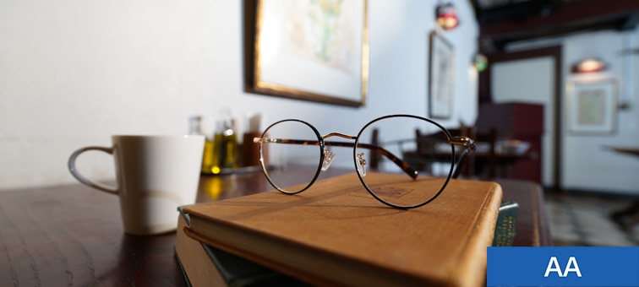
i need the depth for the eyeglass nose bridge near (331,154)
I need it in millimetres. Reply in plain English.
Estimated at 226 millimeters.
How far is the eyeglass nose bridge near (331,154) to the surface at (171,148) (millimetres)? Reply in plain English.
Roughly 94 millimeters.
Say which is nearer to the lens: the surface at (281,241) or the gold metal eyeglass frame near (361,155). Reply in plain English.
I'd say the surface at (281,241).
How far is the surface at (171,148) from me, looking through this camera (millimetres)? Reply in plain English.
Roughly 228 millimeters from the viewpoint.
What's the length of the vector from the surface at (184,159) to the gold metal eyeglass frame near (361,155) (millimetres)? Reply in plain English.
I'd say 106 millimeters.
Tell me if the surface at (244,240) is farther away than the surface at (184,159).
No
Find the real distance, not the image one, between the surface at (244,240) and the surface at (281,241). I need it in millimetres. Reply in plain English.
I'd say 18 millimeters.
